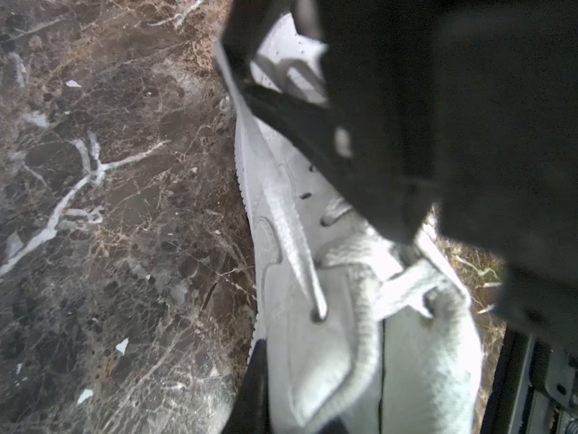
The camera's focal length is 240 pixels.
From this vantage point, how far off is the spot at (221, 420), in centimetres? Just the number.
15.2

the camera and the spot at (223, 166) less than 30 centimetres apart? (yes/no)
yes

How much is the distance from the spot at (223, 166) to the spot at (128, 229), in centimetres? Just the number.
7.4

